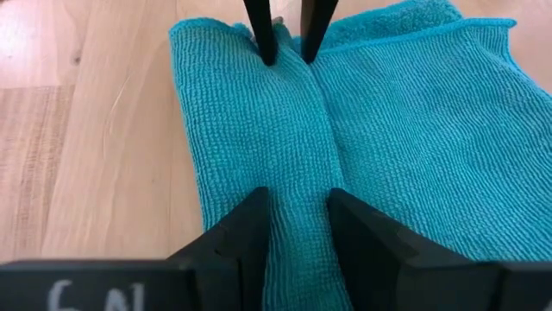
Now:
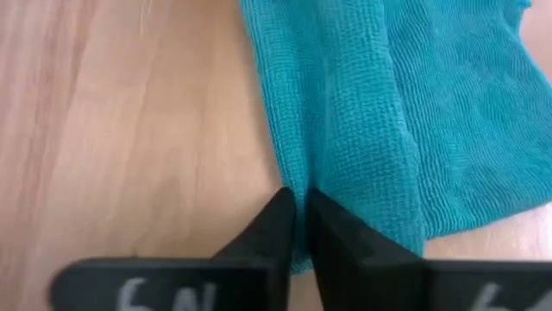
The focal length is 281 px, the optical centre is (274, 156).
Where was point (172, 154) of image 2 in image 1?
hidden
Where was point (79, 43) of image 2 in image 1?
[54, 171]
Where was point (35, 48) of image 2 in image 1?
[17, 187]
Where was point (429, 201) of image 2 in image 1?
hidden
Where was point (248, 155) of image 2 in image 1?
hidden
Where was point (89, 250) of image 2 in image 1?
out of view
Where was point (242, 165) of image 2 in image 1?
hidden
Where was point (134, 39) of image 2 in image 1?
[102, 154]
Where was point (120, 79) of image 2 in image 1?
[91, 196]
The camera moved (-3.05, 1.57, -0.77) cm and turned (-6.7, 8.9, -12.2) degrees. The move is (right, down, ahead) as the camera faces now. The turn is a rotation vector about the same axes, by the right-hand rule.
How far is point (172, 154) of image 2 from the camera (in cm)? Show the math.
Same point in image 1: hidden, so can't triangulate
Depth ≈ 10.4 cm
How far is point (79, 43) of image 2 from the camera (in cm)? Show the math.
Same point in image 1: (54, 171)
Lens distortion: small
Corrected for the turn = (54, 171) rotated by (6.7, -8.9, 12.2) degrees = (-24, 78)
Shift in x = -24 - 79 = -103 px
Pixels from centre = -24 - 274 = -298 px
Depth = (focal length · move right - pixels from centre · move ahead) / shift = (281 · (-3.05) - (-298) · (-0.77)) / (-103) = (-857.05 - 229.46) / (-103) = -1086.51 / (-103) = 10.5 cm
